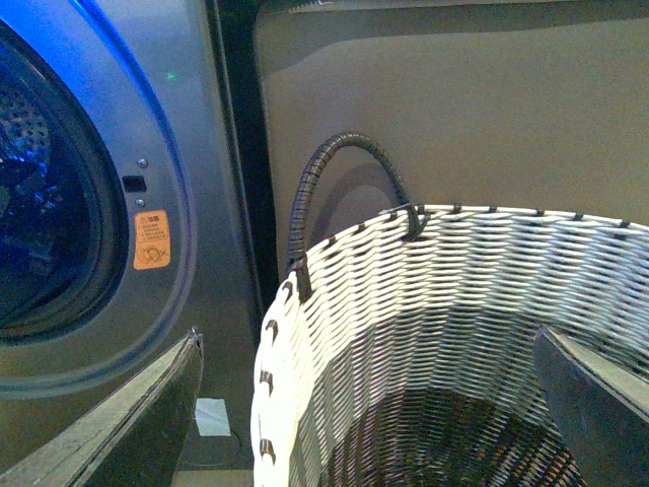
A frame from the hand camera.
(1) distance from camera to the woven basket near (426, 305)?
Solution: 16.9 inches.
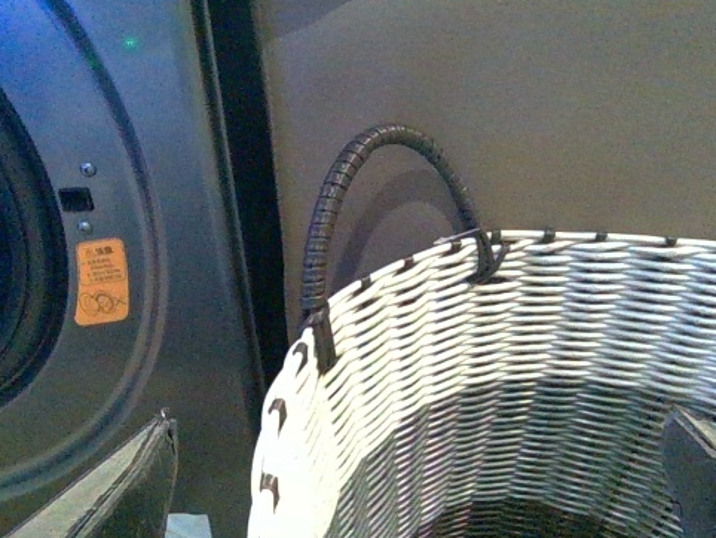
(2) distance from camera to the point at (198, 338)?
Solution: 15.8 inches.
